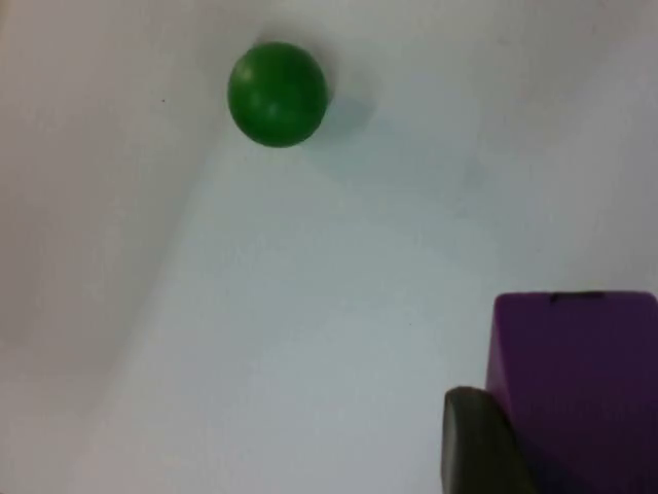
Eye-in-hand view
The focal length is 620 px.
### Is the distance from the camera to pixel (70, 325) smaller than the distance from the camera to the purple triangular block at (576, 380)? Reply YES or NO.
NO

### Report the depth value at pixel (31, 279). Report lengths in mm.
Estimated at 341 millimeters.

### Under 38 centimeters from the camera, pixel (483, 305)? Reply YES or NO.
YES

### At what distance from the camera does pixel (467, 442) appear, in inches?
Its depth is about 3.7 inches.

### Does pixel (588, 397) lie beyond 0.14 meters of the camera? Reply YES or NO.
NO

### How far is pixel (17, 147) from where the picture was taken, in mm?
Estimated at 327 millimeters.

